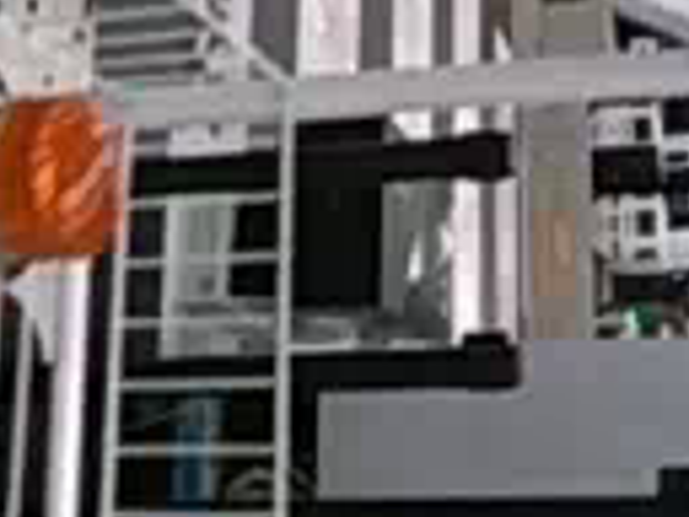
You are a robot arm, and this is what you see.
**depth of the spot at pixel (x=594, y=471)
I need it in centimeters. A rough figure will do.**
around 195 centimeters

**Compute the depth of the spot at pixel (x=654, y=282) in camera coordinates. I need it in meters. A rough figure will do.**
around 7.88 meters

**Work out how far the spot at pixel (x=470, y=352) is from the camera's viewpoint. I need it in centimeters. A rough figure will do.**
around 164 centimeters

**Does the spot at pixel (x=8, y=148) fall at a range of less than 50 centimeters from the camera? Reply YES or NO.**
YES

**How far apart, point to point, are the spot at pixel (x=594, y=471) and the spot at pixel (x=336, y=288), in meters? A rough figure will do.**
around 0.56 meters

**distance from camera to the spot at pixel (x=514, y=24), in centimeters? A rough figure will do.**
around 631 centimeters

